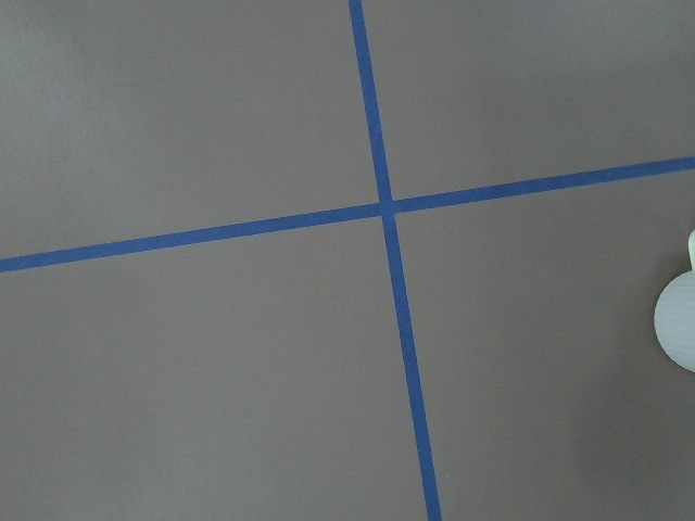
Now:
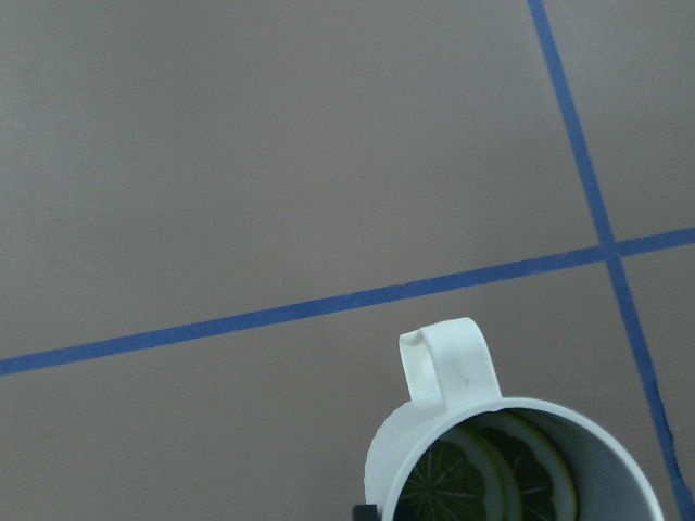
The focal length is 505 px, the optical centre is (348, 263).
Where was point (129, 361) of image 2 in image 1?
[509, 205]
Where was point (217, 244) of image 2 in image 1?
[579, 108]
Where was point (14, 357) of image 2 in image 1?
[408, 198]
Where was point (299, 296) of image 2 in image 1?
[651, 156]
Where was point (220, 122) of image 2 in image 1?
out of view
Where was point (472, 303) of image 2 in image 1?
out of view
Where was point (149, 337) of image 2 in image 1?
[525, 185]
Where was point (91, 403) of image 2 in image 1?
[479, 237]
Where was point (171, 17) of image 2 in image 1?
out of view
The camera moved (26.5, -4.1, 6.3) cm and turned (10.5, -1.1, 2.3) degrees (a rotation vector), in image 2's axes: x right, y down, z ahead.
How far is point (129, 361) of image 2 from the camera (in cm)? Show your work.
Match in image 1: (509, 205)
Lens distortion: small
Corrected for the turn = (509, 205) rotated by (-10.5, 1.1, -2.3) degrees = (518, 291)
Shift in x = 518 - 129 = 389 px
Pixels from centre = 518 - 348 = 170 px
Depth = (focal length * move right - pixels from centre * move ahead) / shift = (505 * 26.5 - 170 * 6.3) / 389 = (13382.5 - 1071) / 389 = 12311.5 / 389 = 31.6 cm
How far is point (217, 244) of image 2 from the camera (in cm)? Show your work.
Match in image 1: (579, 108)
Lens distortion: small
Corrected for the turn = (579, 108) rotated by (-10.5, 1.1, -2.3) degrees = (577, 195)
Shift in x = 577 - 217 = 360 px
Pixels from centre = 577 - 348 = 229 px
Depth = (focal length * move right - pixels from centre * move ahead) / shift = (505 * 26.5 - 229 * 6.3) / 360 = (13382.5 - 1442.7) / 360 = 11939.8 / 360 = 33.2 cm
